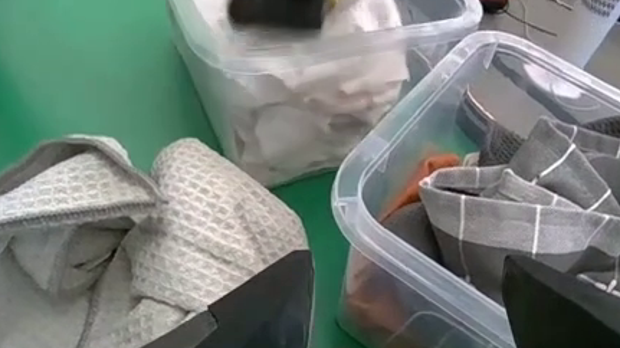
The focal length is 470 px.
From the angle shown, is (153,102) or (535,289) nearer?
(535,289)

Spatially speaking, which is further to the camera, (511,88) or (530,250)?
(511,88)

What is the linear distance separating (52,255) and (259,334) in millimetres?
242

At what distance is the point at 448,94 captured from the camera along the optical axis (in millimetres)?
267

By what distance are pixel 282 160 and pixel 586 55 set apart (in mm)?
1991

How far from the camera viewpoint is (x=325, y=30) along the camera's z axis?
0.28 m

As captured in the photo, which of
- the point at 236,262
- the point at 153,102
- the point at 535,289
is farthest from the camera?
the point at 153,102

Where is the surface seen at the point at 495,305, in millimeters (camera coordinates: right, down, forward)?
(71, 50, 170)

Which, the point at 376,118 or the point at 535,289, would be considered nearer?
the point at 535,289

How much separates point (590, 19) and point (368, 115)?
6.129 ft

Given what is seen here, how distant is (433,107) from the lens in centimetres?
25.1

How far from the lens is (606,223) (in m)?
0.20

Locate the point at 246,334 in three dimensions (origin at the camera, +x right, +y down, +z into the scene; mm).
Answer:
(-9, 22, 66)

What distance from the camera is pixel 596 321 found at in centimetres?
6.5

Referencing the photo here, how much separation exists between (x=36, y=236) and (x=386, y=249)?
18.9cm

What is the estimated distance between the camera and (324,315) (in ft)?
1.04

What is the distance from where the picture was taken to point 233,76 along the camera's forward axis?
284 millimetres

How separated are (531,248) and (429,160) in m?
0.11

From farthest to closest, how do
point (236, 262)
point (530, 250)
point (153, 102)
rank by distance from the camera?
point (153, 102), point (236, 262), point (530, 250)

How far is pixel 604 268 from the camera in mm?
214

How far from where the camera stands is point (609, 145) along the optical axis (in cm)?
25.2

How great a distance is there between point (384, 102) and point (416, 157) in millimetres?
77

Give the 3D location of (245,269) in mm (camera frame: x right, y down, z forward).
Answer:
(-36, 56, 274)
